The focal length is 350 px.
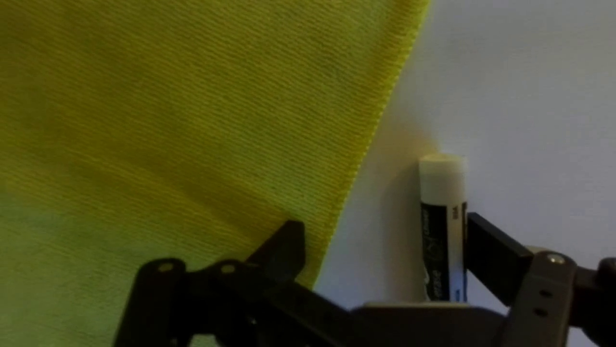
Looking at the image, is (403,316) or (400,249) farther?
(400,249)

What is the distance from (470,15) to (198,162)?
12.7 cm

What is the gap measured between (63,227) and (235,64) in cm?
9.6

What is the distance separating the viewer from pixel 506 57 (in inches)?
5.92

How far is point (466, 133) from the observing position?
155mm

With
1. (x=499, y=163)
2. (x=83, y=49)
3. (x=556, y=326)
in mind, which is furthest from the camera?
(x=499, y=163)

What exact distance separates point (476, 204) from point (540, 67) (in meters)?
0.065

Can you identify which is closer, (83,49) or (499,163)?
(83,49)

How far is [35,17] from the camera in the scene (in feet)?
0.423

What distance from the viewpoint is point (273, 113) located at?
0.143m

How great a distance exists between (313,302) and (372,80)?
0.093 meters

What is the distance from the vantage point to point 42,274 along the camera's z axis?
147 millimetres

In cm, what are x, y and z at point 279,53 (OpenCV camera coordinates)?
(-1.2, -4.8, 14.0)

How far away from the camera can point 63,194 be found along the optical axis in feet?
0.460

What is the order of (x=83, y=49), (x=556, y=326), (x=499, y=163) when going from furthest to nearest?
(x=499, y=163) > (x=83, y=49) > (x=556, y=326)

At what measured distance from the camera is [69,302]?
151mm

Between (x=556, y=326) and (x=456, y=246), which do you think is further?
(x=456, y=246)

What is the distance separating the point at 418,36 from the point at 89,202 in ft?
0.488

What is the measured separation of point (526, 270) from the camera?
12.1 cm

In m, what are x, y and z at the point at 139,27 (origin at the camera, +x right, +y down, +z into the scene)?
(-0.064, -0.056, 0.133)

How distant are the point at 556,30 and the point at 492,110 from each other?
0.138 feet

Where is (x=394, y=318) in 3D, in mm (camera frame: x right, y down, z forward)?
(22, 37, 92)

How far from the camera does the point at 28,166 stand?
13.8 cm
